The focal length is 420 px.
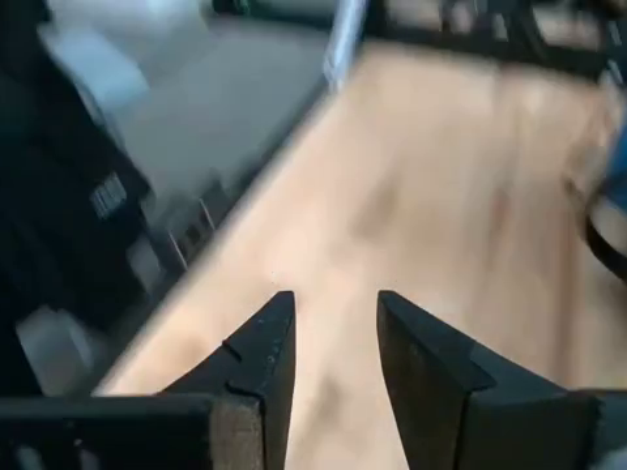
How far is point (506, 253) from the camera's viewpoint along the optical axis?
0.366 metres

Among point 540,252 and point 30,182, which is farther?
point 30,182

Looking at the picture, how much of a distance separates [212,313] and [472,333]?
197 mm

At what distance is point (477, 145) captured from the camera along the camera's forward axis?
18.53 inches

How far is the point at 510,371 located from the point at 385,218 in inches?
13.18

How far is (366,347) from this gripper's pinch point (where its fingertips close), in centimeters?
21.2

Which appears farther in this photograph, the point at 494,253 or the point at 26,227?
the point at 26,227

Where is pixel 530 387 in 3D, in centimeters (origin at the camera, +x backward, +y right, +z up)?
(-6.2, 3.1, -2.2)

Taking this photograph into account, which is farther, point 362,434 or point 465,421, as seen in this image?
point 362,434

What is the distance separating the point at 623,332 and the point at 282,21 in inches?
24.44

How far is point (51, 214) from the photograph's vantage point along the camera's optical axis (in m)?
0.701

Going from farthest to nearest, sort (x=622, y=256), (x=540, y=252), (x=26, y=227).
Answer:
(x=26, y=227) > (x=540, y=252) > (x=622, y=256)

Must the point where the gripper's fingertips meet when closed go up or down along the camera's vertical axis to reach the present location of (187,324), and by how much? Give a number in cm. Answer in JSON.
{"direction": "down", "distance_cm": 5.0}

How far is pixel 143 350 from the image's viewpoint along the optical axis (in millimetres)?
310

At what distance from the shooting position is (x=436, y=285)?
34.6 cm

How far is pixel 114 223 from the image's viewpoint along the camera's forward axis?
799mm

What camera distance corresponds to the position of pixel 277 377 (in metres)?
0.068

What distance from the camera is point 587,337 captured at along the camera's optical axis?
311 millimetres

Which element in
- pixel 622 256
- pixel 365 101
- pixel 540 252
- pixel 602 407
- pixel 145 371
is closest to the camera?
pixel 602 407

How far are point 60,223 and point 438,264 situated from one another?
64.0 cm

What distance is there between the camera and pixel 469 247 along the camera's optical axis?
0.372 m

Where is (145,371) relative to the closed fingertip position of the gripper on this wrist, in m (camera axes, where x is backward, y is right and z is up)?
(-0.189, -0.127, -0.079)

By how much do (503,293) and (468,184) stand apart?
130 mm

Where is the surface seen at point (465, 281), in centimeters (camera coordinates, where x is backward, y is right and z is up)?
(-34.8, 12.3, -3.8)

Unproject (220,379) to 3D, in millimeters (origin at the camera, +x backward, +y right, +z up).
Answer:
(-62, -14, -21)

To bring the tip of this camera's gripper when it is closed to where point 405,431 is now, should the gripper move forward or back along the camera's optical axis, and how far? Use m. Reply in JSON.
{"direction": "back", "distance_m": 0.024}

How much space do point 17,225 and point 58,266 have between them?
0.296 ft
